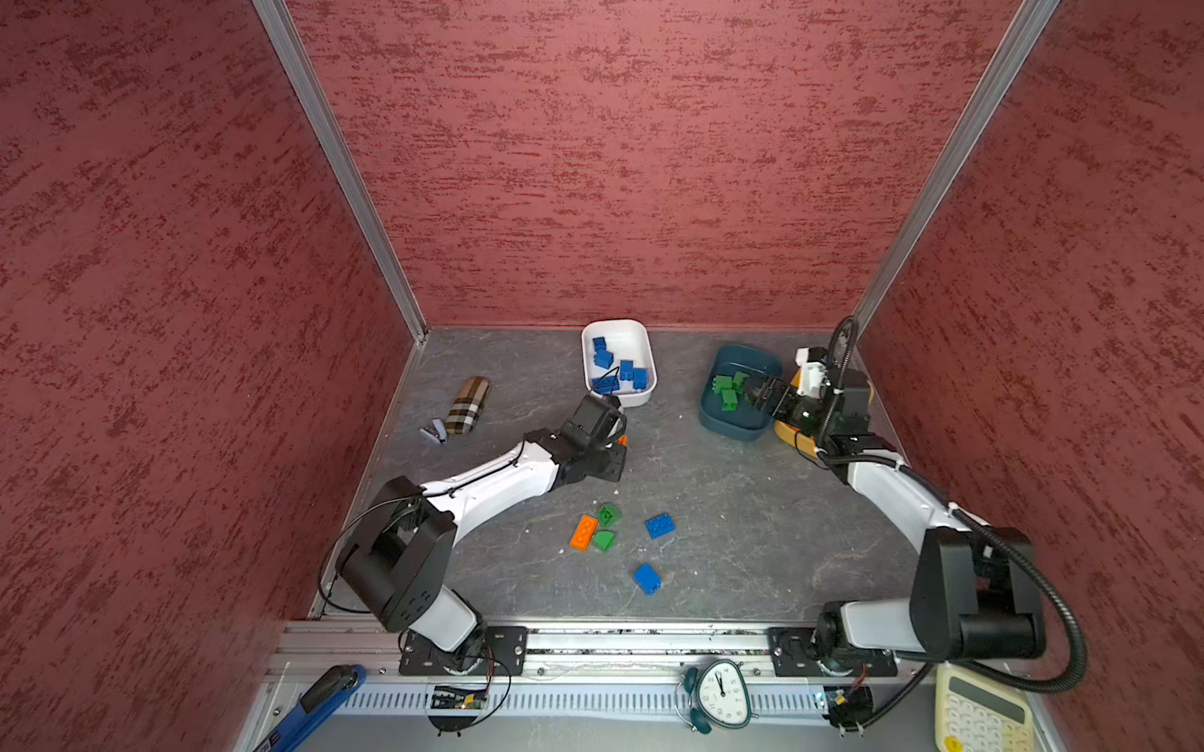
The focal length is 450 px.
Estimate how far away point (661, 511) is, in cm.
91.7
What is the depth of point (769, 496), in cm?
94.0
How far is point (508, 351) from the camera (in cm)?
119.8
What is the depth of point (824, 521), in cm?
90.9
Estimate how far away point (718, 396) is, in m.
1.096
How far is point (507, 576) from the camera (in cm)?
84.0
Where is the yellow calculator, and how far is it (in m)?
(974, 713), 0.688 m
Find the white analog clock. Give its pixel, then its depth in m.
(715, 693), 0.691 m
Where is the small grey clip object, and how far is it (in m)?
(436, 433), 1.009 m
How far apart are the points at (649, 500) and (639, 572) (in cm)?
14.8
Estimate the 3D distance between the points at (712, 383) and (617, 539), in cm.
44.1
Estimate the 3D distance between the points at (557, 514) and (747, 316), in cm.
72.6
